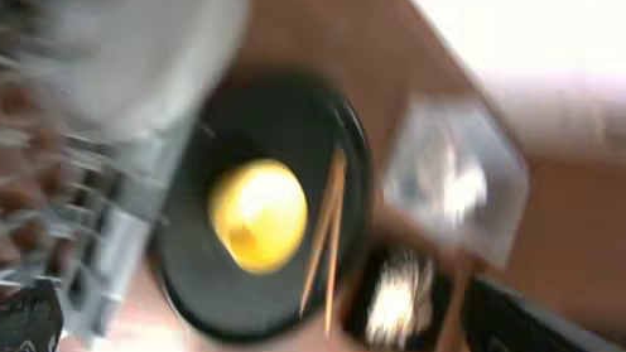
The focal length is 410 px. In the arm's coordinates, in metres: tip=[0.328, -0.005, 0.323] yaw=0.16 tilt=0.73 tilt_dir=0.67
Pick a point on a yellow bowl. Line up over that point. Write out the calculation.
Yellow bowl: at (258, 203)
Going straight down, the gripper lands at: (30, 154)
Gap right in the picture ≈ 0.236 m
Gap up in the picture ≈ -0.075 m
Picture right, in the arm's axes = (cos(yaw), sin(yaw)) = (cos(0.16), sin(0.16)) = (0.987, 0.159)
Picture up, in the arm's axes = (-sin(yaw), cos(yaw)) = (-0.159, 0.987)
Move = gap right × picture right + gap up × picture up = 0.236 × (0.987, 0.159) + (-0.075) × (-0.159, 0.987) = (0.245, -0.037) m
Target = tip + move = (0.328, -0.005) + (0.245, -0.037) = (0.573, -0.042) m
Distance to move = √(0.245² + (-0.037)²) = 0.248 m
Lined up already (within 0.02 m)? 0.248 ≥ 0.02, so no
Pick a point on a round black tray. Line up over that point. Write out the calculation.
Round black tray: at (280, 117)
Going straight down, the gripper lands at: (30, 154)
Gap right in the picture ≈ 0.286 m
Gap up in the picture ≈ 0.027 m
Picture right, in the arm's axes = (cos(yaw), sin(yaw)) = (cos(0.16), sin(0.16)) = (0.987, 0.159)
Picture up, in the arm's axes = (-sin(yaw), cos(yaw)) = (-0.159, 0.987)
Move = gap right × picture right + gap up × picture up = 0.286 × (0.987, 0.159) + 0.027 × (-0.159, 0.987) = (0.278, 0.072) m
Target = tip + move = (0.328, -0.005) + (0.278, 0.072) = (0.606, 0.067) m
Distance to move = √(0.278² + 0.072²) = 0.287 m
Lined up already (within 0.02 m)? 0.287 ≥ 0.02, so no
